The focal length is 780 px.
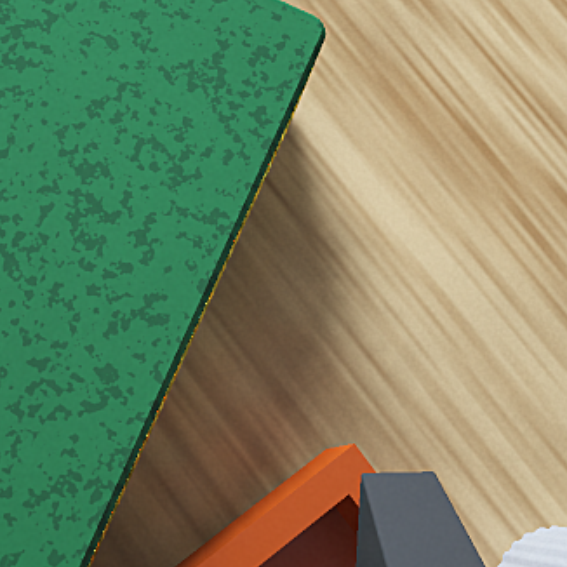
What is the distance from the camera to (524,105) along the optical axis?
0.18 metres

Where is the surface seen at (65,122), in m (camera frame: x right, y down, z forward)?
(-0.036, -0.026, 0.125)

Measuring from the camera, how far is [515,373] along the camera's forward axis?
162 mm

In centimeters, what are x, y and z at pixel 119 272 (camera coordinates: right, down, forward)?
(-2.6, -0.2, 12.1)

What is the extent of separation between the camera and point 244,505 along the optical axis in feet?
0.48

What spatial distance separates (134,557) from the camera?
14.0 cm

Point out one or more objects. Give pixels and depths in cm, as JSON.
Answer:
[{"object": "sponge", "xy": [0, 233], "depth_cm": 11.9}]

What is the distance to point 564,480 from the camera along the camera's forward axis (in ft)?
0.52

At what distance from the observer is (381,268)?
163 mm

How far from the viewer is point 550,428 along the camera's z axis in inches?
6.33

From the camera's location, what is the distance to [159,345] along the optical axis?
119 millimetres
